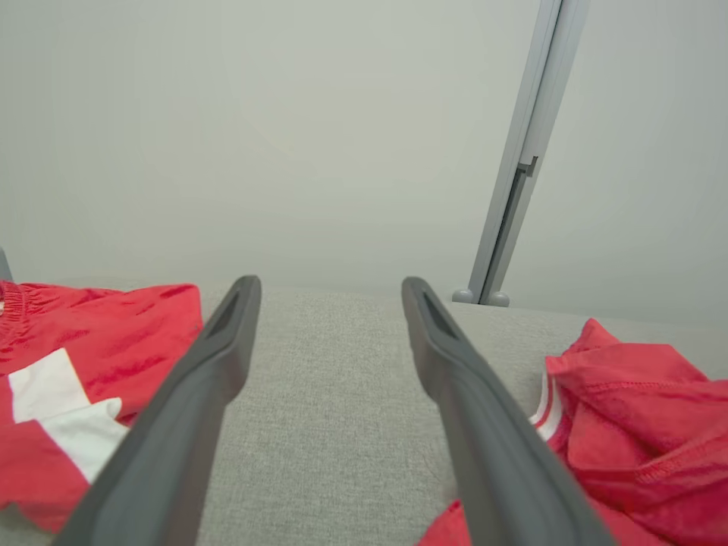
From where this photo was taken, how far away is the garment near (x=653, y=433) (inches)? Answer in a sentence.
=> From where the picture was taken, the garment near (x=653, y=433) is about 8.6in away.
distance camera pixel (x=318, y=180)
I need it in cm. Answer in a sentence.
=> The estimated depth of pixel (x=318, y=180) from the camera is 64.9cm.
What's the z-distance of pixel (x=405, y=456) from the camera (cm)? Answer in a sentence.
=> Pixel (x=405, y=456) appears at a camera distance of 23.7cm.
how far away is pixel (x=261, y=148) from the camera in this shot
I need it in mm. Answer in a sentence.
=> The estimated depth of pixel (x=261, y=148) from the camera is 624mm.
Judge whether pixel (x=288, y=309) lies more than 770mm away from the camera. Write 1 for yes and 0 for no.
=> 0
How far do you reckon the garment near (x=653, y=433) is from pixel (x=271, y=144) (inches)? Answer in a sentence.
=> distance from the garment near (x=653, y=433) to pixel (x=271, y=144) is roughly 23.8in
